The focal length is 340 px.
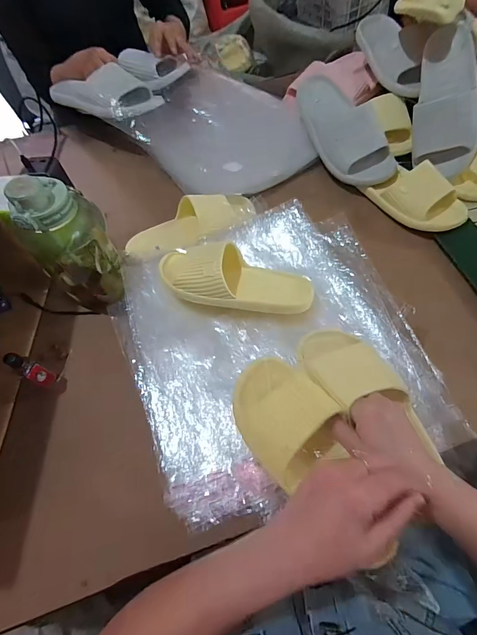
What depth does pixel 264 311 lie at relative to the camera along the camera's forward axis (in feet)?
1.69

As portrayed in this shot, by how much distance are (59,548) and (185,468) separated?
8.19 inches

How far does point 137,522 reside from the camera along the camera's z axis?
54.3cm

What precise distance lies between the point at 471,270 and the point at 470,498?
395 mm

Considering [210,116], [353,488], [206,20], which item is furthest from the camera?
[206,20]

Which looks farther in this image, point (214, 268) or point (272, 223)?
point (272, 223)

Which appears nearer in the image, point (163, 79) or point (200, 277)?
point (200, 277)

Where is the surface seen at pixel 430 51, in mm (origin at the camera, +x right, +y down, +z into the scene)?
(373, -514, 638)

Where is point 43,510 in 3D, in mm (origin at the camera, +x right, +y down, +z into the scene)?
(-253, 253, 459)

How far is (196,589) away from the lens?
29.0 cm

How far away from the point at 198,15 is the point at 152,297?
89.05 inches

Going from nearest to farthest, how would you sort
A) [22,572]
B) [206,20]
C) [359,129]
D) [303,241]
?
[22,572], [303,241], [359,129], [206,20]

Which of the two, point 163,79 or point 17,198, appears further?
point 163,79

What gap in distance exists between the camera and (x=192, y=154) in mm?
706

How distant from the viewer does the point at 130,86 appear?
0.73 metres

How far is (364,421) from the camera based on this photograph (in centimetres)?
35.2

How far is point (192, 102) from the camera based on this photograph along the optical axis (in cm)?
73.5

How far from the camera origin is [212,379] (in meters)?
0.49

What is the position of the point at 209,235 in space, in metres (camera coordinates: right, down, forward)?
(-0.049, -0.143, 0.603)

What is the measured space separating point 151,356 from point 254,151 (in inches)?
18.75

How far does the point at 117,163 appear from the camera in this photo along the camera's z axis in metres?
0.82

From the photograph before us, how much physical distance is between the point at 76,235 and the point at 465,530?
576 millimetres

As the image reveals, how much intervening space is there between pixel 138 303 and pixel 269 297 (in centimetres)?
20.5
